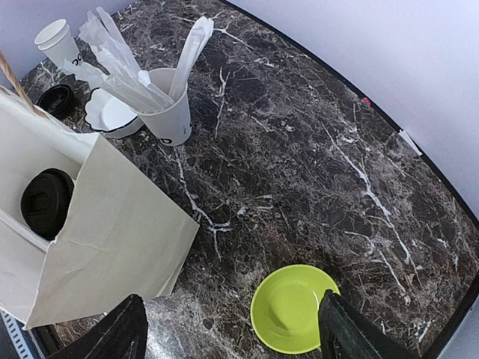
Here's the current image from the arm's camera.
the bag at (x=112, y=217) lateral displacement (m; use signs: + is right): -0.072
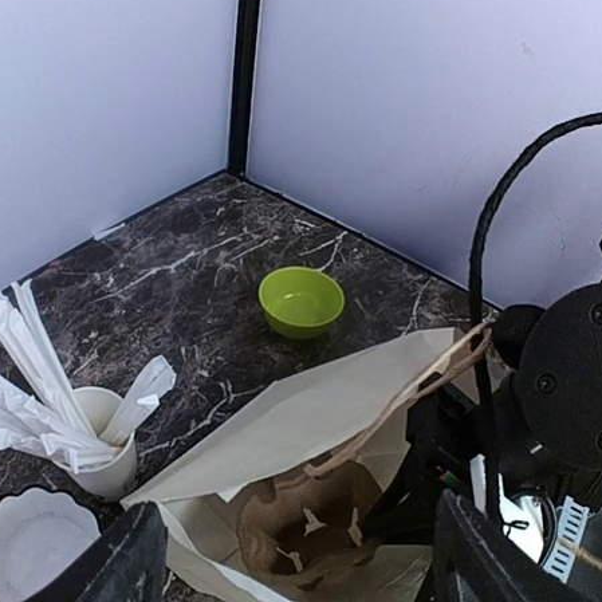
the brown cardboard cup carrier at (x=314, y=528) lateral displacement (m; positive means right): 0.016
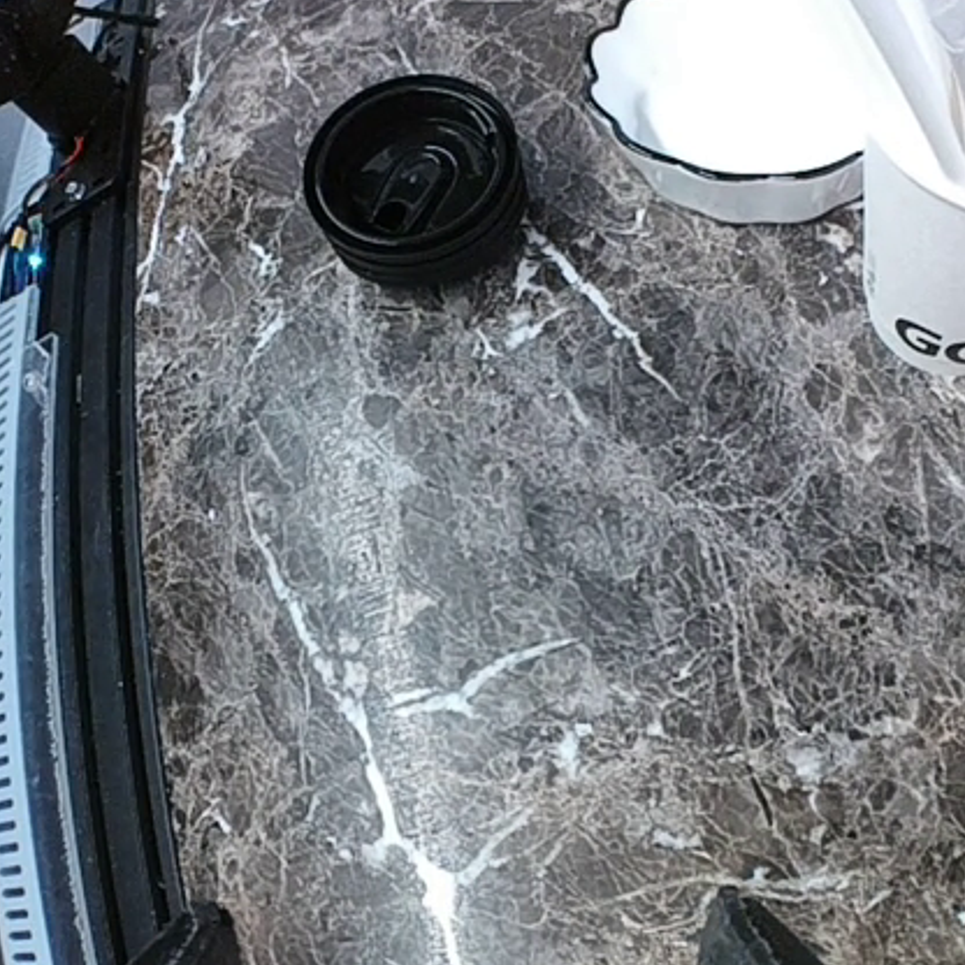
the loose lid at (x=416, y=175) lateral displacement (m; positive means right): -0.024
